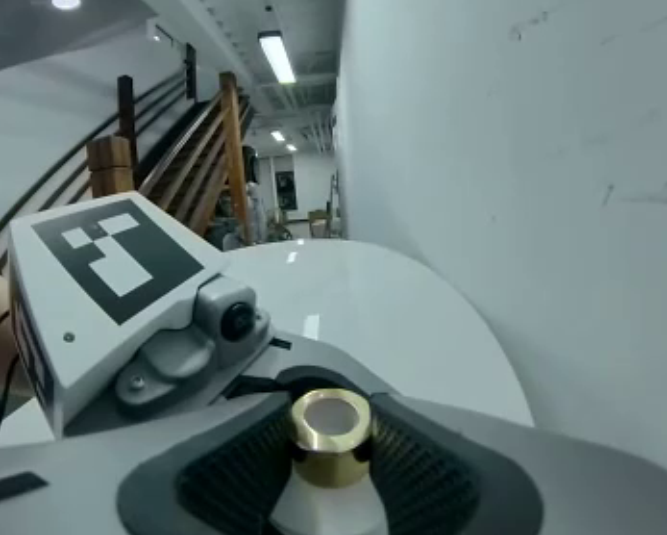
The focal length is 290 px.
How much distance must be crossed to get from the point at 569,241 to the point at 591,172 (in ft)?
0.180

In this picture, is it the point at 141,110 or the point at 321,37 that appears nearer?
the point at 321,37

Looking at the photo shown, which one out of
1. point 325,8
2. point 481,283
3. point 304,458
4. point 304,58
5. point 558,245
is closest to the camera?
point 304,458

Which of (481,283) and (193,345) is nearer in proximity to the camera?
(193,345)

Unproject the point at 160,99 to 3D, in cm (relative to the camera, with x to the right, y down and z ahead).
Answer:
(-181.1, -175.2, 253.8)

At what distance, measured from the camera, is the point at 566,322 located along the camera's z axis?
19.6cm

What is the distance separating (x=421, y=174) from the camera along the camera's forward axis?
0.535 m

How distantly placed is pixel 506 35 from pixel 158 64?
3.696 metres

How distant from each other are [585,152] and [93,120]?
289.7 cm

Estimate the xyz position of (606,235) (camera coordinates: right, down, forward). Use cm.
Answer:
(18.1, -2.0, 15.1)

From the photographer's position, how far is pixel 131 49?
2.128m

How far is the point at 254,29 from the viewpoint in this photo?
1.742m

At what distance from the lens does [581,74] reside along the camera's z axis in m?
0.144

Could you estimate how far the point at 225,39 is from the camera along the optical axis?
68.43 inches

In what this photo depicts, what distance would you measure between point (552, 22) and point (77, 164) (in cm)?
264.5

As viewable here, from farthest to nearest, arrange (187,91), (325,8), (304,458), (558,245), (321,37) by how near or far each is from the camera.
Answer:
(187,91) > (321,37) > (325,8) > (558,245) > (304,458)

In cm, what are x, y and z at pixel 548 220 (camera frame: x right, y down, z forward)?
(18.0, -3.9, 21.0)

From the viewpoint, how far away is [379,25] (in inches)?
26.65

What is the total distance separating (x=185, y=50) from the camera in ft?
9.546

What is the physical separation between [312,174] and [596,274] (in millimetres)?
3045

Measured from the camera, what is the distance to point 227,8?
144.5 cm

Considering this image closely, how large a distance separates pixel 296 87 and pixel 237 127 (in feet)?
2.875

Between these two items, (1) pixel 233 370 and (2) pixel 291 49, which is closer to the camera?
(1) pixel 233 370
